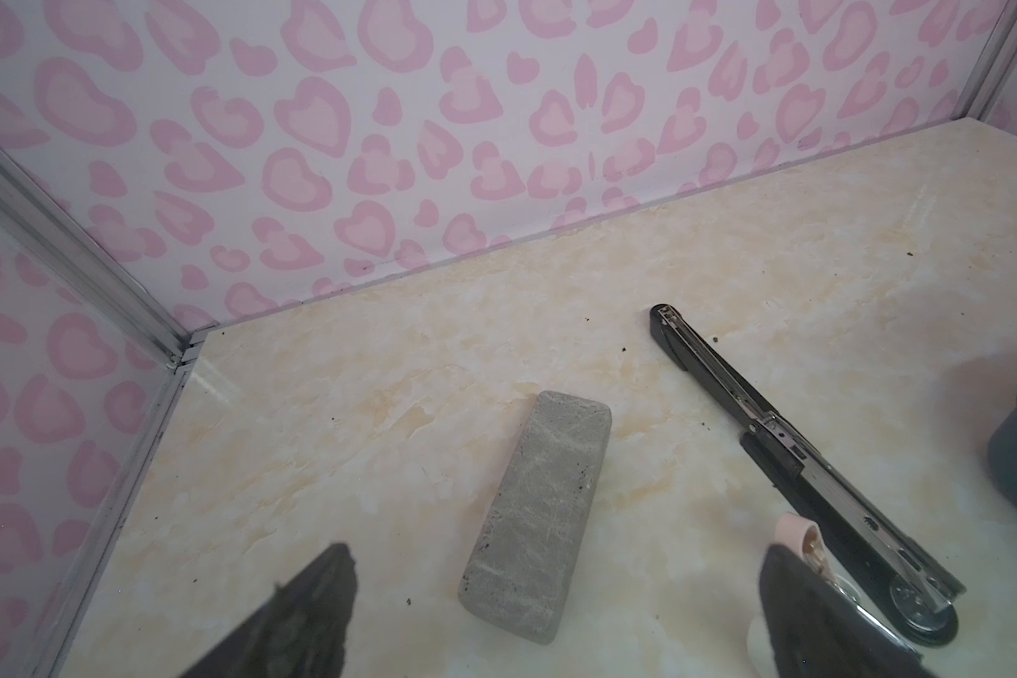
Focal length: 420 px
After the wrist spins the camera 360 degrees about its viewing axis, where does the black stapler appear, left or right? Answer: right
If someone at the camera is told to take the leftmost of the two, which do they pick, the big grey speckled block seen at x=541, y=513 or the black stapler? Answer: the big grey speckled block
